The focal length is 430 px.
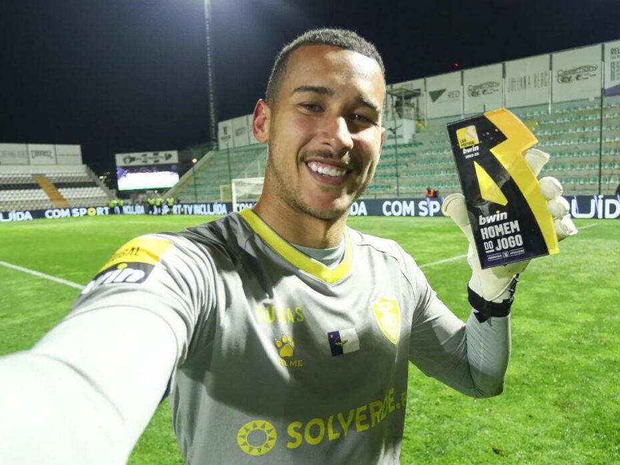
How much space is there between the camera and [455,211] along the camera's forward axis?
5.77ft

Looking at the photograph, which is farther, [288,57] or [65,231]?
[65,231]

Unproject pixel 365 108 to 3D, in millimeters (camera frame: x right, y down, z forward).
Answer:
(178, -400, 1390)

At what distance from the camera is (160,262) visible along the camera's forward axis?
1.03 meters

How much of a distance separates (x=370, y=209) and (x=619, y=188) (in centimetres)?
977

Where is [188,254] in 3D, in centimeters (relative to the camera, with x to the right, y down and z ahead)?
(-32, 6, 114)

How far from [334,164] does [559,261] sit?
808 cm

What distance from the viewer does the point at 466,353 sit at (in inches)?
70.3

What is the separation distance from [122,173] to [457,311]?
52.6m

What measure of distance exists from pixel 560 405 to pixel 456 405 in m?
0.69

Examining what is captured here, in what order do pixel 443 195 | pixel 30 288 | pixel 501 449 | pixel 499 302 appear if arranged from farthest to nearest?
pixel 443 195
pixel 30 288
pixel 501 449
pixel 499 302

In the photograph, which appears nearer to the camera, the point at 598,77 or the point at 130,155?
the point at 598,77

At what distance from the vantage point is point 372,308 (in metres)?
1.43

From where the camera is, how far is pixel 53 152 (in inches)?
1884

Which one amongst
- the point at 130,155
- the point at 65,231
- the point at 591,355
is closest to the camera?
the point at 591,355

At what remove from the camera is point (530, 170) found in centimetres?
159

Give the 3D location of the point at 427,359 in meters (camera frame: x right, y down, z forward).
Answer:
(0.49, 0.53, 1.80)

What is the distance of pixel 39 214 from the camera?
109 feet

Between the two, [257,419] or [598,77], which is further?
[598,77]

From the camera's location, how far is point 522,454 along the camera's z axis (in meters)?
2.45

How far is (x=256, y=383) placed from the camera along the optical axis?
3.77 ft

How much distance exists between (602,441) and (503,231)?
1.82 metres

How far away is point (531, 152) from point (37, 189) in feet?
172
